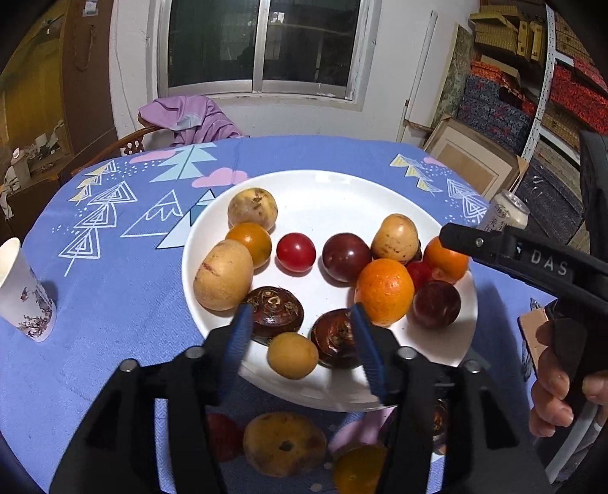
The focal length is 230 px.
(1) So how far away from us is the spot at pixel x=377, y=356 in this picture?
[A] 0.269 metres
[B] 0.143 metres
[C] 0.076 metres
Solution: C
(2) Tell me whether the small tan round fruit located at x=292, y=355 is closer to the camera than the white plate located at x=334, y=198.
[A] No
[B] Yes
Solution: B
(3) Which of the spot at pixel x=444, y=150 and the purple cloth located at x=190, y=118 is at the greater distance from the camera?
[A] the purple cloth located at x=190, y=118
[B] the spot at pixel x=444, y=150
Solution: B
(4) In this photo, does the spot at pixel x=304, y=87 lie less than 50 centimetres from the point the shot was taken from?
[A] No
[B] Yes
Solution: A
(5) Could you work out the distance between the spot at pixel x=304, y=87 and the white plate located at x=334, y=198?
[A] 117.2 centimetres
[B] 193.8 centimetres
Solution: A
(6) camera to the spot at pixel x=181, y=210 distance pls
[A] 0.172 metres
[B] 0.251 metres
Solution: B
